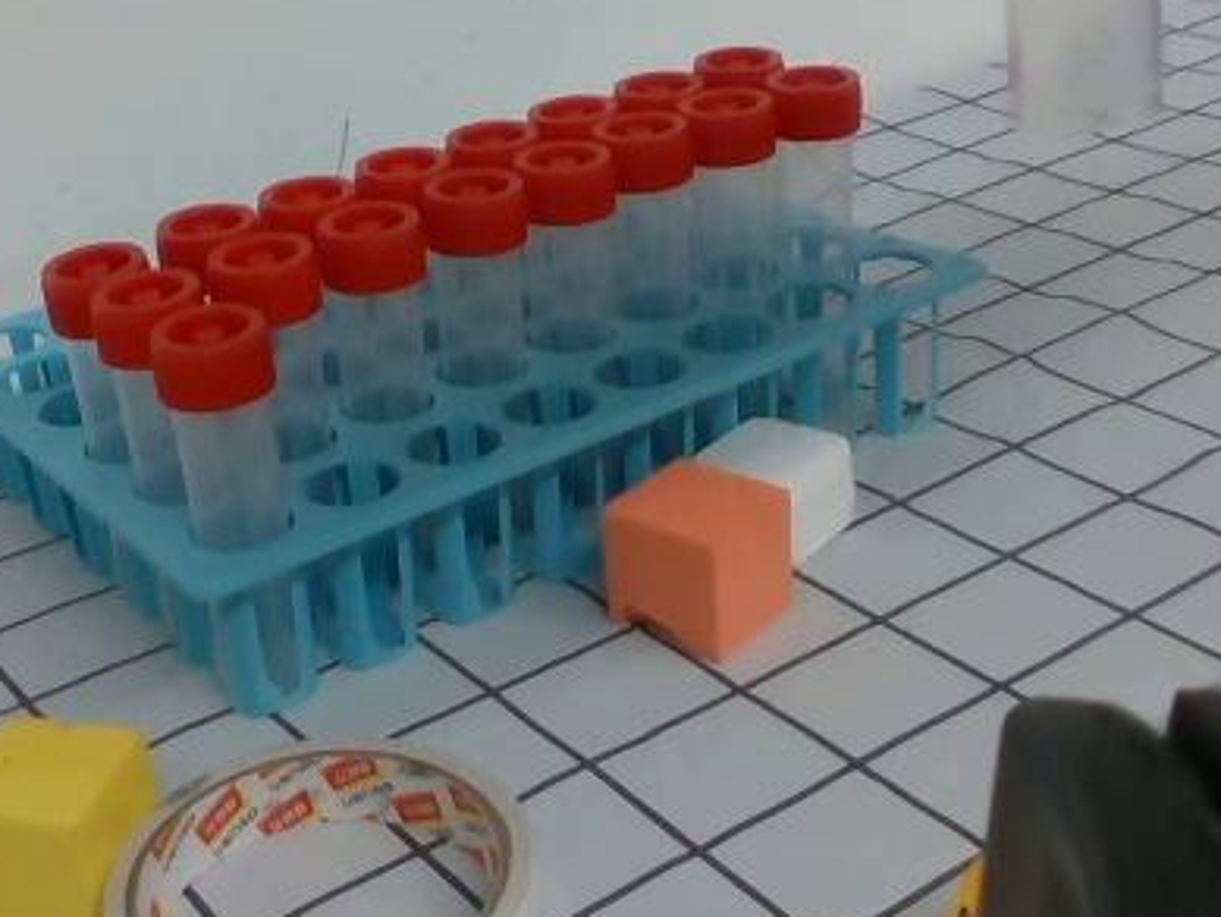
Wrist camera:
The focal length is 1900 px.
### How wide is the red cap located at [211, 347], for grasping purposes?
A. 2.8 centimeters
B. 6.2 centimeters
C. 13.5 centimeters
A.

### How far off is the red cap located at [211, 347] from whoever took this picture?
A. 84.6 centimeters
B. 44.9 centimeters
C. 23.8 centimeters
B.

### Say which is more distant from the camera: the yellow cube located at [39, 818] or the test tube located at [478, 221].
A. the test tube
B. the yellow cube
A.

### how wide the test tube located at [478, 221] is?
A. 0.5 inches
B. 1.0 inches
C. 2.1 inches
B.

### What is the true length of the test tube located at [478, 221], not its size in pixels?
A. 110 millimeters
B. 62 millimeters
B.

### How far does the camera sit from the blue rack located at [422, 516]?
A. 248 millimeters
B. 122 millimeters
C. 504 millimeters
C.

